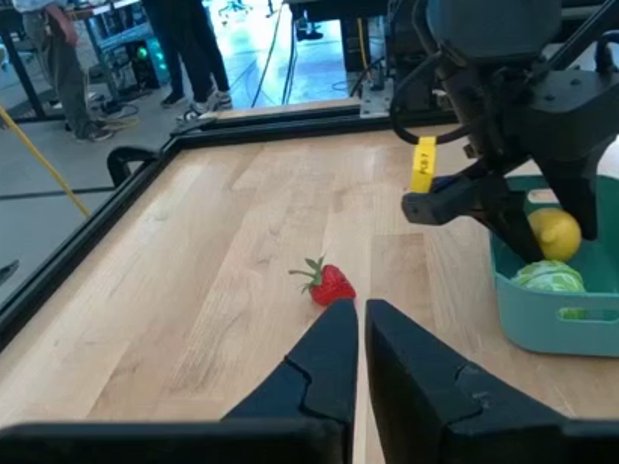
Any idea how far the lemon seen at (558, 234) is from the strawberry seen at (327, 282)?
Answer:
Looks like 170 millimetres.
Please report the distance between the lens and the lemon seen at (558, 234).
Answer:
Maybe 344 millimetres.
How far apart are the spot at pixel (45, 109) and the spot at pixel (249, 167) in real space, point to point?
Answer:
About 4101 millimetres apart.
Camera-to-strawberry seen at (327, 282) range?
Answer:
The camera is 372 millimetres from the strawberry seen at (327, 282).
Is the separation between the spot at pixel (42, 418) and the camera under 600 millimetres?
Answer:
yes
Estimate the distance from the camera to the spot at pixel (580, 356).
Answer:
Maybe 302 millimetres.
